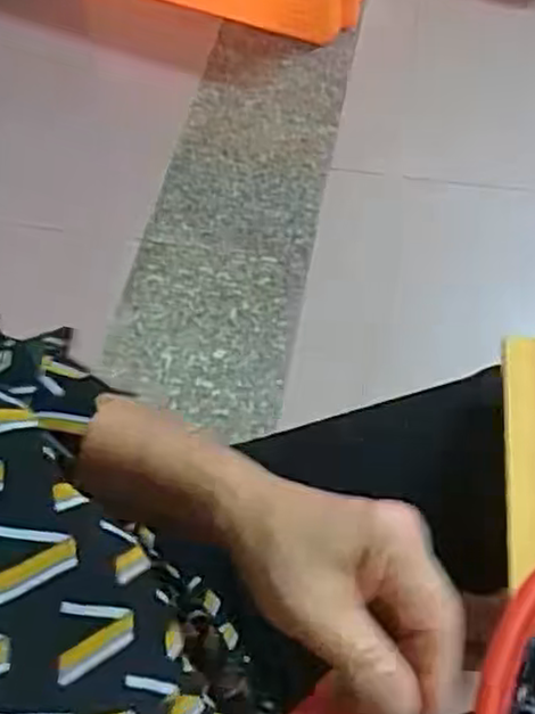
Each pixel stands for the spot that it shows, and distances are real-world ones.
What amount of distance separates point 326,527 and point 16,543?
12.3 cm

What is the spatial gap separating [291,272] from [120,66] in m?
0.59

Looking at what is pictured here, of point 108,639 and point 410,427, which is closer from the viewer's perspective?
point 108,639

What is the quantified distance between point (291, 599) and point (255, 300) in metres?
0.78

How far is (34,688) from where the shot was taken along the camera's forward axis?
24.0cm

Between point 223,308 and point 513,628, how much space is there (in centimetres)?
76.9

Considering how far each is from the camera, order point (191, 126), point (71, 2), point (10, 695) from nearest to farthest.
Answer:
point (10, 695) → point (191, 126) → point (71, 2)

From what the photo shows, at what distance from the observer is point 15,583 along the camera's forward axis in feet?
0.80

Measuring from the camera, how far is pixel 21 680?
23.8 centimetres

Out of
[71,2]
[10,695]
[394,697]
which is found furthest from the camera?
[71,2]

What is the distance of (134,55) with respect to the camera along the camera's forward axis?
1.36 metres

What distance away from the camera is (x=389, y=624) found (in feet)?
1.03

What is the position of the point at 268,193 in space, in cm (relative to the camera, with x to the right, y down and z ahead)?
(0.2, -25.5, 117.9)

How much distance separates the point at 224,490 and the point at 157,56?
46.55 inches

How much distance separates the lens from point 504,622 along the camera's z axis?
0.34 metres

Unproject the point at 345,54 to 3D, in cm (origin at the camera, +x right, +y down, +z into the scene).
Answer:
(14.0, -54.5, 133.0)

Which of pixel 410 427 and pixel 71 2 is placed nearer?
pixel 410 427

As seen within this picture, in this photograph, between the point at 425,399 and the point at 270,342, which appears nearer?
the point at 425,399

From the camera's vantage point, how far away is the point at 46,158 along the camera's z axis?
1.65 meters

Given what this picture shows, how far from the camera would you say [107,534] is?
0.28 m

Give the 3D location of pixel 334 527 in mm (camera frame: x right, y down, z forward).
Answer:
(28, 68, 319)

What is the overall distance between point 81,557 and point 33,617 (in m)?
0.02

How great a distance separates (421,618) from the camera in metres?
0.31
